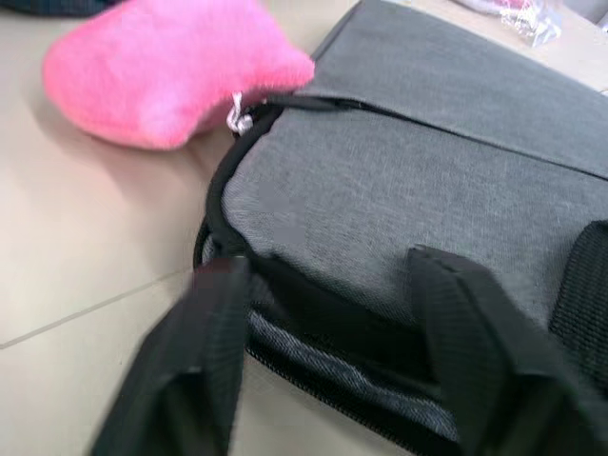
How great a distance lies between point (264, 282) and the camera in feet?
0.327

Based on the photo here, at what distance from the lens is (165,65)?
155 millimetres

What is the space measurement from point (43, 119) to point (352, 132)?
0.143 m

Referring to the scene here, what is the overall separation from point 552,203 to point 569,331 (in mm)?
55

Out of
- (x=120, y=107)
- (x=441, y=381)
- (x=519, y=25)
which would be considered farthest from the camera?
(x=519, y=25)

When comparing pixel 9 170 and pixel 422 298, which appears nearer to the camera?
pixel 422 298

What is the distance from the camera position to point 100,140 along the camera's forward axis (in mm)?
172

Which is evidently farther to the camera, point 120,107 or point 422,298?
point 120,107

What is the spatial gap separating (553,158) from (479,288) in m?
0.110

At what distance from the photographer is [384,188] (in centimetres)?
12.1

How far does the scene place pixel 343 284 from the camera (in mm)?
95

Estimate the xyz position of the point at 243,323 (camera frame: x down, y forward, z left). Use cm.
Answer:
(2.0, 7.8, 1.3)

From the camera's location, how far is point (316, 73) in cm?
17.0

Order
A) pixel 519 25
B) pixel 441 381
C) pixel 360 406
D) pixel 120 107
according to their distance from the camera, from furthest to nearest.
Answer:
pixel 519 25
pixel 120 107
pixel 360 406
pixel 441 381

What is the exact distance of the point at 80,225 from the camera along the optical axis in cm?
14.6

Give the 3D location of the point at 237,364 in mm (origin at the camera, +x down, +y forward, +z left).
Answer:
(27, 74, 13)

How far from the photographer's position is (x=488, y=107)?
0.168m

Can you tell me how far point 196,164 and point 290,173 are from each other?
0.238 ft

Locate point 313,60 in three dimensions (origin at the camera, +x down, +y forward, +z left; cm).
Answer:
(-8.1, 18.0, -0.5)

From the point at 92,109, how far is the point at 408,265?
0.467 ft

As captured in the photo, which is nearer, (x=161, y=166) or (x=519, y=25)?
(x=161, y=166)

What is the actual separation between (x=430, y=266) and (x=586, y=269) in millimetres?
50

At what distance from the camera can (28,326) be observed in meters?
0.121
